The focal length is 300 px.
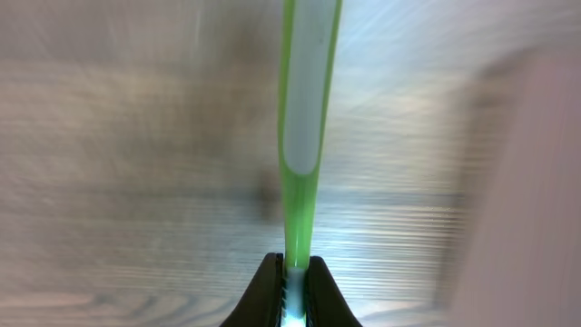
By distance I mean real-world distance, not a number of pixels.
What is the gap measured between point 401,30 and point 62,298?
30.0cm

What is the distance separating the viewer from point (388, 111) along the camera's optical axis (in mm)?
175

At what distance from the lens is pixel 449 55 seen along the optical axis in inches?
6.47

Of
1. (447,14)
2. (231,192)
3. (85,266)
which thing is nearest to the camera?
(447,14)

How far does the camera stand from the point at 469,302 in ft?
0.732

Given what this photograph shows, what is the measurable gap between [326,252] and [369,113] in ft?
0.331

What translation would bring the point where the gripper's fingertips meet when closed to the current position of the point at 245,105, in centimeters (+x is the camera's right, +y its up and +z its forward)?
(-2.6, 6.8, 7.8)

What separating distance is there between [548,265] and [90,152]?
0.325m

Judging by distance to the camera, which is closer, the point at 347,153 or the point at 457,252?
the point at 347,153

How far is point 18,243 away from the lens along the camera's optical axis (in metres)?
0.206

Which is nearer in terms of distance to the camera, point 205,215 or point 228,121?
point 228,121

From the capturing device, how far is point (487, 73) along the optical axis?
0.549 feet

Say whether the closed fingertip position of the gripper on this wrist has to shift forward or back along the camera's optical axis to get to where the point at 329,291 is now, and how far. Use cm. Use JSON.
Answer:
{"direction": "back", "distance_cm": 2.7}

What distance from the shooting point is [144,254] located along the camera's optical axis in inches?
8.23

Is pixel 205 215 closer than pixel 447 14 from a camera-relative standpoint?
No

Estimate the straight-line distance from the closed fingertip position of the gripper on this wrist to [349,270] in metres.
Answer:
0.133

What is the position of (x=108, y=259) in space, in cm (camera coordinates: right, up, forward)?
(-13.2, -6.8, 21.1)

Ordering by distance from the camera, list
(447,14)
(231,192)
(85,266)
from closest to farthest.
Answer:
(447,14)
(231,192)
(85,266)

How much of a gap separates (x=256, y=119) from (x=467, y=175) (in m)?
0.139

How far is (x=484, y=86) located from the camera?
6.68 inches

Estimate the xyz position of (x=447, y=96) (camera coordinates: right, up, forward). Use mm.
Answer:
(91, 40, 172)

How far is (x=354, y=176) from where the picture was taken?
18.9 centimetres

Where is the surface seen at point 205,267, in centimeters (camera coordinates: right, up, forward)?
(-6.2, -7.5, 21.3)

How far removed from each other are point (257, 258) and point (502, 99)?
0.186 m

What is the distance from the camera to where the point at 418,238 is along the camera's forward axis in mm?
204

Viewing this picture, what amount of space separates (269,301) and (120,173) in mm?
164

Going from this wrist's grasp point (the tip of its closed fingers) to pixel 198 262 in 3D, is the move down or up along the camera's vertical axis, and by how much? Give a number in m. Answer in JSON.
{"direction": "down", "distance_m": 0.037}
